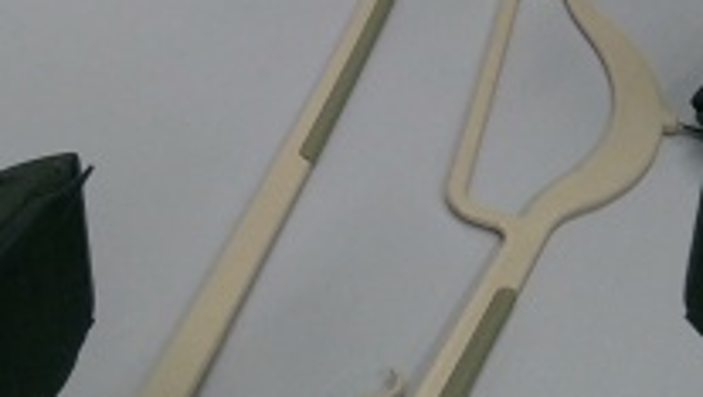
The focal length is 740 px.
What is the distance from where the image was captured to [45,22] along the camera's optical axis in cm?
28.0

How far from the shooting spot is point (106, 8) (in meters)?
0.289

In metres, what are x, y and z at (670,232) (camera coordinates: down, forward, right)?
(0.011, 0.250, 0.105)

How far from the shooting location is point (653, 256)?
24.3 centimetres

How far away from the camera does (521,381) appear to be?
0.681 feet

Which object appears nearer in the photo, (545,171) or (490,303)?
(490,303)

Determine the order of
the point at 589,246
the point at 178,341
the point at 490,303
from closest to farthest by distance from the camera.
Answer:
1. the point at 178,341
2. the point at 490,303
3. the point at 589,246

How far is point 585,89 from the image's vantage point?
0.294 m

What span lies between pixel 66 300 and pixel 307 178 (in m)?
0.161

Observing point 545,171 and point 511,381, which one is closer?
point 511,381

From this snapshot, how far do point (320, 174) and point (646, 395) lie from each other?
0.382 feet

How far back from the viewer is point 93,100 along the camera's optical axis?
25.6 cm

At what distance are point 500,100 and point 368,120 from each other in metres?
0.054

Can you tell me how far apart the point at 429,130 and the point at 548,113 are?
0.160ft

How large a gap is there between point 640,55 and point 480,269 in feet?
0.460

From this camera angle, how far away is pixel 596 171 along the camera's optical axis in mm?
262

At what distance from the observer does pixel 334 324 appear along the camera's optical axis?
0.211 meters

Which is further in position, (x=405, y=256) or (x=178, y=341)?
(x=405, y=256)

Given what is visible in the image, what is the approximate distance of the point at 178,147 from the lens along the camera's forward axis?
0.808ft

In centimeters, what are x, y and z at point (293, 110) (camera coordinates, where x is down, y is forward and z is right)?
(-3.2, 26.6, -2.1)

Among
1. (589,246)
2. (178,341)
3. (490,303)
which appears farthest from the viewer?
(589,246)

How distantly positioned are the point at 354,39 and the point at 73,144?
0.385ft

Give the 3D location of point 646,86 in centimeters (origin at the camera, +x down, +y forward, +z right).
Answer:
(-4.5, 29.7, 11.7)
